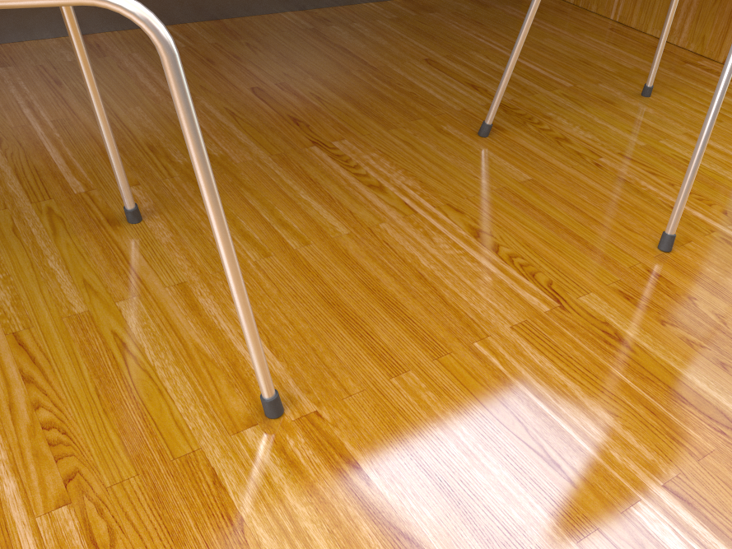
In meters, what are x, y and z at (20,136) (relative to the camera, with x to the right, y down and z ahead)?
(-0.49, -0.20, 1.05)

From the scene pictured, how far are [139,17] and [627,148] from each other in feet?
3.00

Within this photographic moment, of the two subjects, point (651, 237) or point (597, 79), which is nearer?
point (651, 237)

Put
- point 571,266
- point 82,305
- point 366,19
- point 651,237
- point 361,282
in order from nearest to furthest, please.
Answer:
point 82,305
point 361,282
point 571,266
point 651,237
point 366,19

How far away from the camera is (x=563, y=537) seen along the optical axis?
22.7 inches

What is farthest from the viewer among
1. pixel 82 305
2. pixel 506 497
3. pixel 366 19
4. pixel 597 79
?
pixel 366 19

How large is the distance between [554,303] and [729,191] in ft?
1.45

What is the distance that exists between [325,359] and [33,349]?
0.28 metres

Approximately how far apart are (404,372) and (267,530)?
213 mm

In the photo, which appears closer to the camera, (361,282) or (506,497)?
(506,497)

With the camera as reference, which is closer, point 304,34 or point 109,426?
point 109,426

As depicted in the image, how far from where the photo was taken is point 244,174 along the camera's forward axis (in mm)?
1006

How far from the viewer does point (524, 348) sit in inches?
29.8

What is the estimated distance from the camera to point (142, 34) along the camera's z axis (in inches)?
55.8

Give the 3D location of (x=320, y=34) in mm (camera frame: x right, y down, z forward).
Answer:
(-93, -491, 1493)

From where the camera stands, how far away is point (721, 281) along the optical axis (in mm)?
881

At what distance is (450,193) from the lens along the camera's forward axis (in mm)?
1008

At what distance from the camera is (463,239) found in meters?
0.92

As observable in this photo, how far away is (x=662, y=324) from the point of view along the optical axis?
805 mm

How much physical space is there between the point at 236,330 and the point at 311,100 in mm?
591

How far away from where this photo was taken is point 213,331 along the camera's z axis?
746mm

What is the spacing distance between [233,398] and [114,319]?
17 centimetres

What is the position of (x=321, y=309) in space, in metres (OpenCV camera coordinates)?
(-0.05, 0.04, 0.78)
